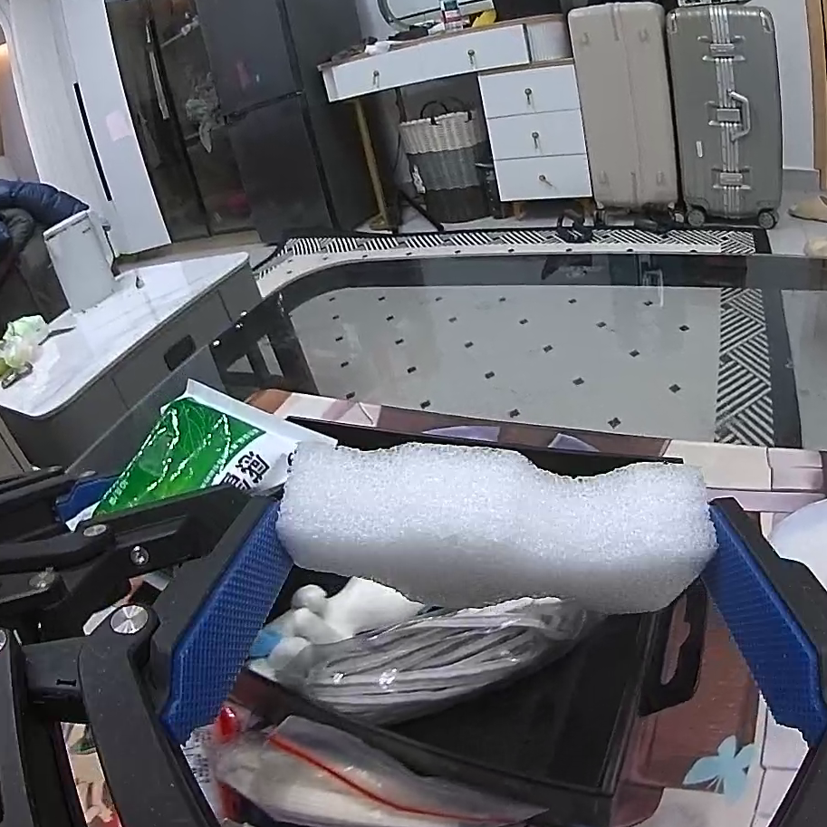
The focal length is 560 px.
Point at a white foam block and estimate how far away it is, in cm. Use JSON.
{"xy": [450, 524], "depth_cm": 10.3}
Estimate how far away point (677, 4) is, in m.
1.627
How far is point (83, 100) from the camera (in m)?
2.599
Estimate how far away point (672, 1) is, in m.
1.647
